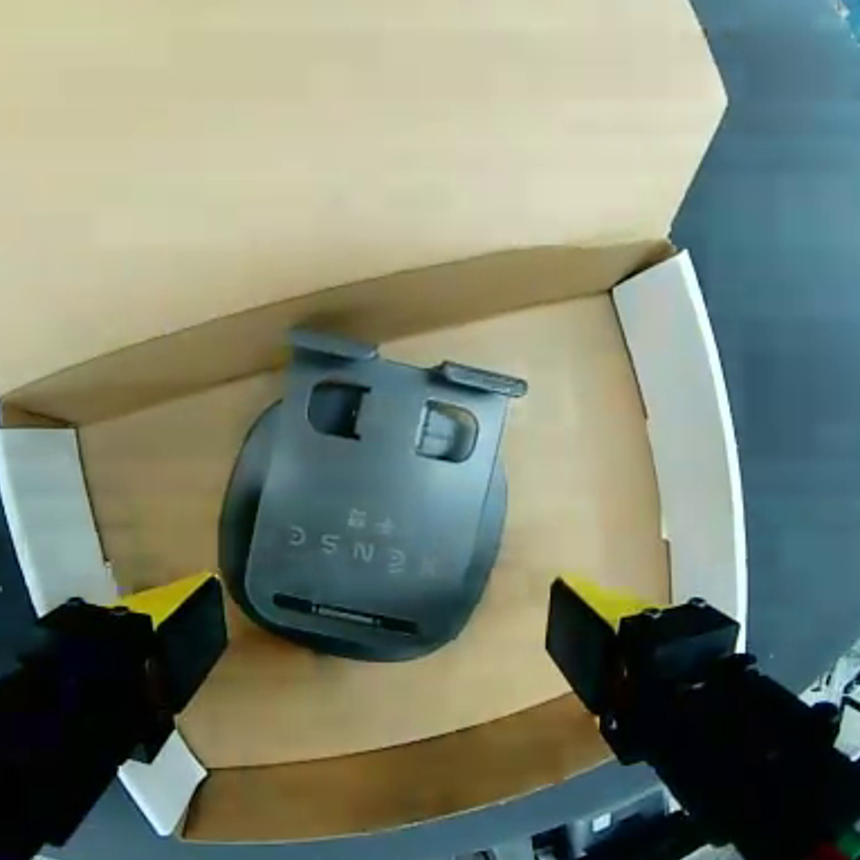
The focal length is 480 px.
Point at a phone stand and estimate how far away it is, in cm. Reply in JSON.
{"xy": [367, 537], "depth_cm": 11.5}
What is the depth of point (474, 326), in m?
0.137
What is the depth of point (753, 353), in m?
0.145
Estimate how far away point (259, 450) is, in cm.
13.0
